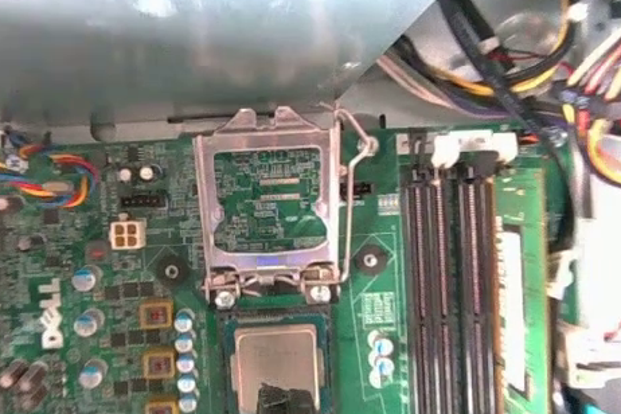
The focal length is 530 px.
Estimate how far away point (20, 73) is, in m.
0.125
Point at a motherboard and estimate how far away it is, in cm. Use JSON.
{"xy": [127, 335], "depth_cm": 20.2}
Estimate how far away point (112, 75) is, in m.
0.132
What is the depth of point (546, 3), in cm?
21.5
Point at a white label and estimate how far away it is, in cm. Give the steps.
Position in the image: (512, 308)
Opposite edges: (509, 231), (515, 387)
Span in pixels = √((515 - 509)² + (387 - 231)²) = 156 px
Actual span ≈ 5.4 cm
Distance = focal length × actual span / span in pixels = 530 × 5.4 / 156 = 18.3 cm
